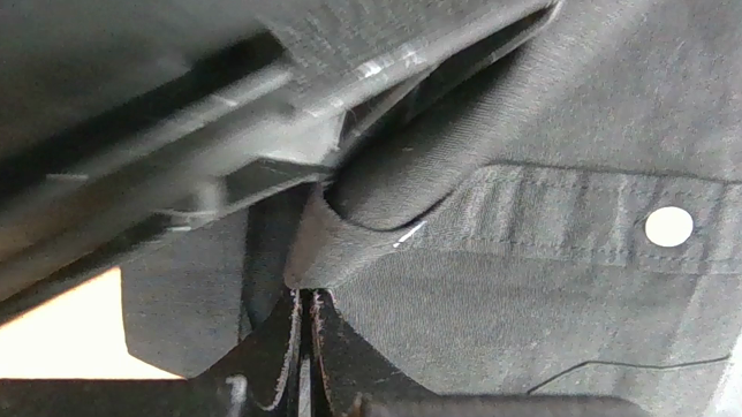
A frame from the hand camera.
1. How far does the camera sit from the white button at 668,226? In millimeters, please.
169
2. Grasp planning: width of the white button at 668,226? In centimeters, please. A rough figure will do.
2
